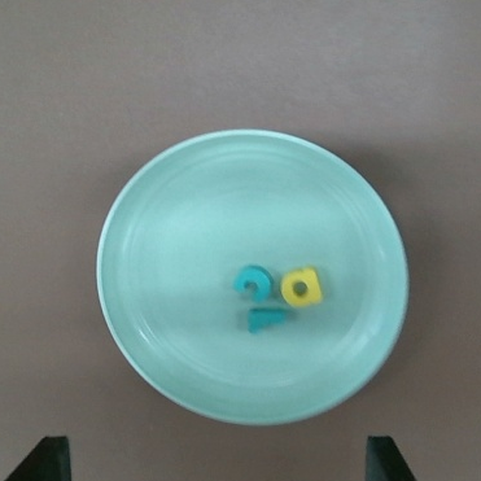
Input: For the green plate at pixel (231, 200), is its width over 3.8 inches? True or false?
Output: True
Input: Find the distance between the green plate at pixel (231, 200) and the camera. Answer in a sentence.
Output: The estimated depth of the green plate at pixel (231, 200) from the camera is 12.9 inches.
